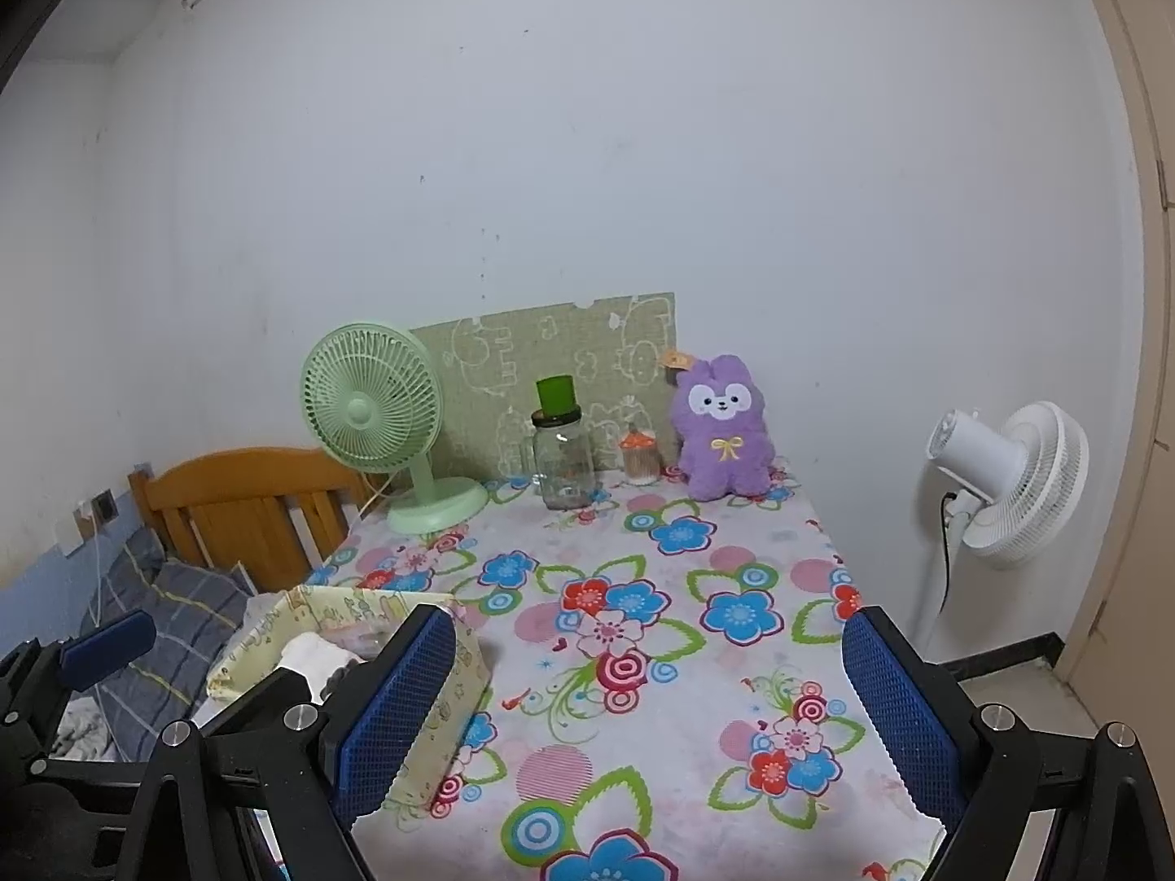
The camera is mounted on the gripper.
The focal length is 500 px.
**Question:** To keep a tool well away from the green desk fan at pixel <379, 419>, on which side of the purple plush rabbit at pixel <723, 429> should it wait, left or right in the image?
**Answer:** right

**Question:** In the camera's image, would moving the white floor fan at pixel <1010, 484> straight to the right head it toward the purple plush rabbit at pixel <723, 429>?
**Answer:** no

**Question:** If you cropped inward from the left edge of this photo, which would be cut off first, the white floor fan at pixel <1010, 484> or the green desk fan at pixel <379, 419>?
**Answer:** the green desk fan

